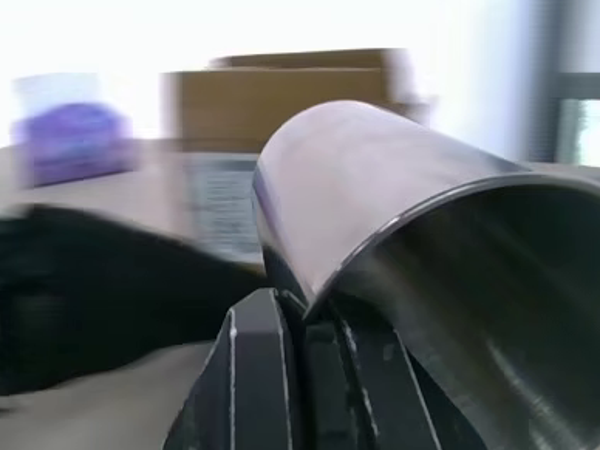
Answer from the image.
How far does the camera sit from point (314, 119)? It's roughly 13.5 cm from the lens.
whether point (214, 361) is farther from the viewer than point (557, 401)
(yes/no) No
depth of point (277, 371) 6.8 cm, roughly.
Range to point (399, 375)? The camera is 6.8 cm from point (399, 375).
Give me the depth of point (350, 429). The camera is 6.4 cm from point (350, 429).
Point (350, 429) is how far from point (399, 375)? The distance is about 0.8 cm.
